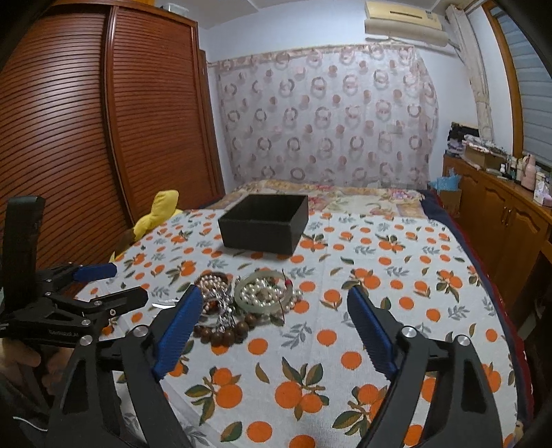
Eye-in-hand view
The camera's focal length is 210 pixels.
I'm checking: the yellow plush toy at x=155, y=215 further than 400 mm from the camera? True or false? True
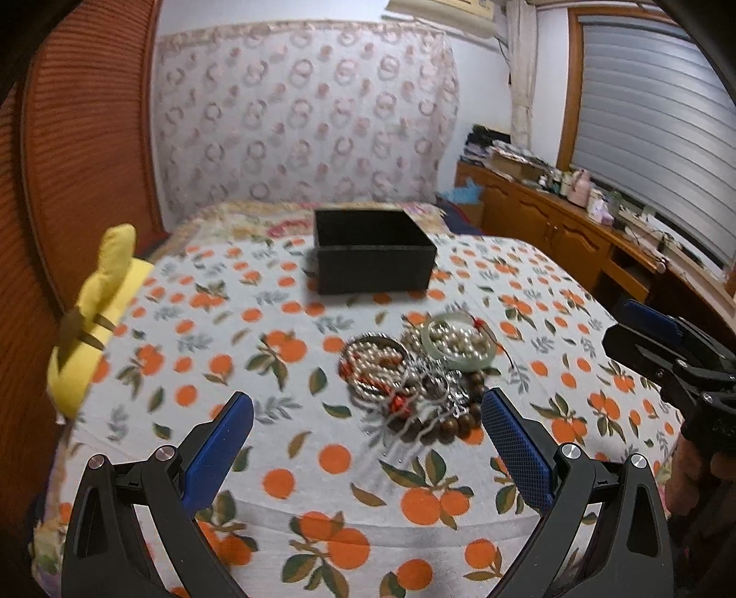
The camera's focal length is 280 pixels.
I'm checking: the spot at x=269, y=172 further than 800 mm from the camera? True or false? True
